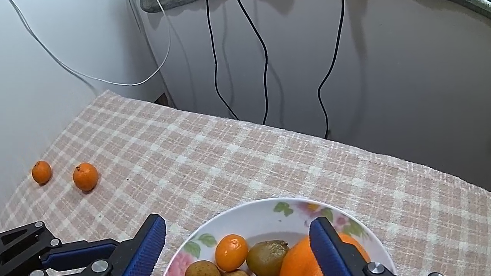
more distant: the white flowered plate or the greenish fruit = white flowered plate
gripper opening for the small tangerine (cm) = 2
the greenish fruit at x=267, y=259 → the white flowered plate at x=272, y=207 length (cm) = 4
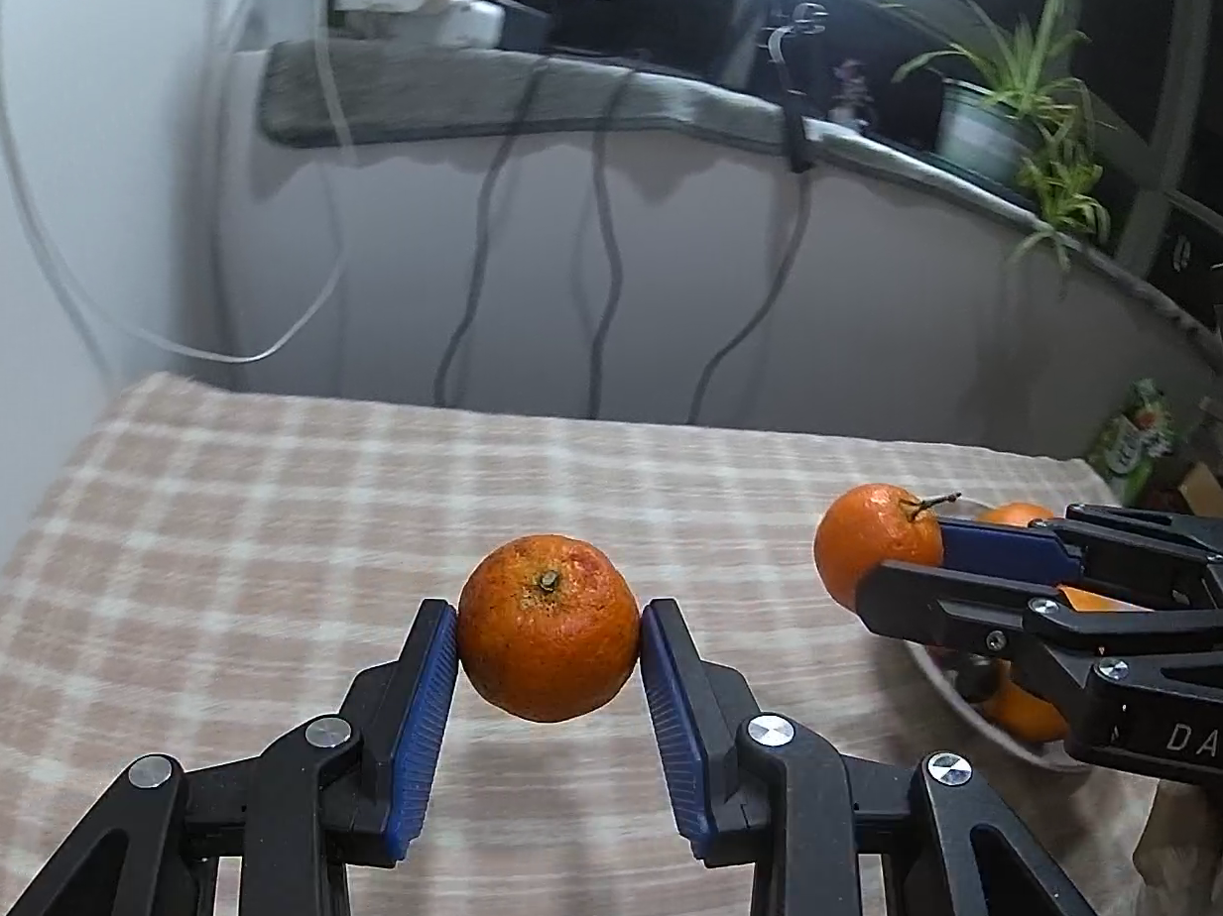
more distant: the grey-covered sill or the mandarin = grey-covered sill
gripper opening for the mandarin (cm) = 4
the checked tablecloth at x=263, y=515 → the grey-covered sill at x=561, y=88 length (cm) = 35
